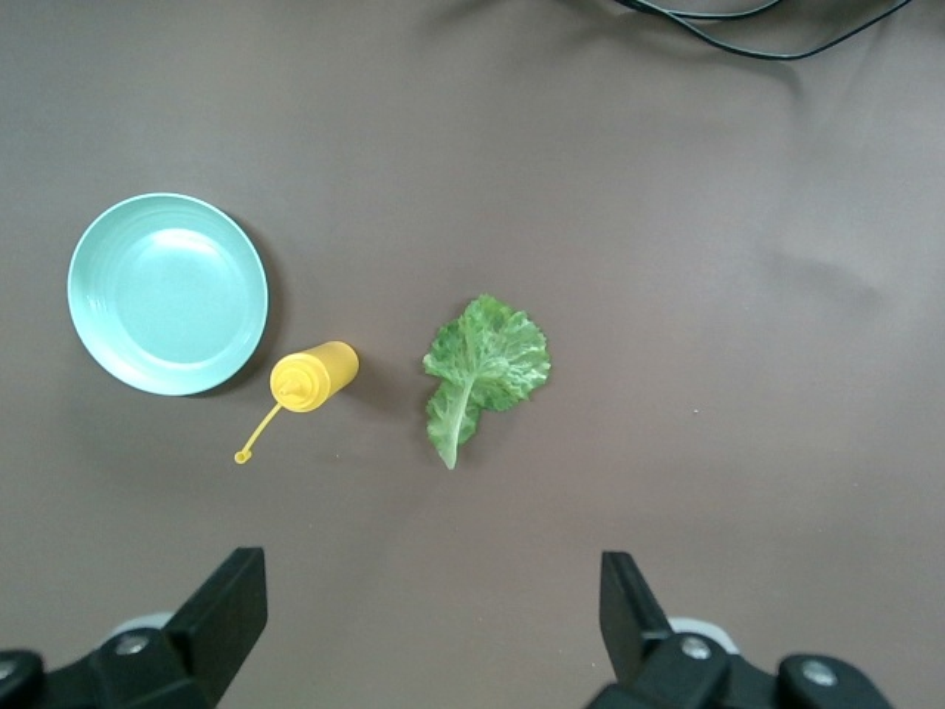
Input: Which is nearer the right edge of the frame, the yellow squeeze bottle located at [306, 377] or the green lettuce leaf located at [490, 361]?
Output: the green lettuce leaf
Input: Always grabbing the leftmost remaining item in view, which of the yellow squeeze bottle located at [306, 377] or the green lettuce leaf located at [490, 361] gets picked second?
Output: the green lettuce leaf
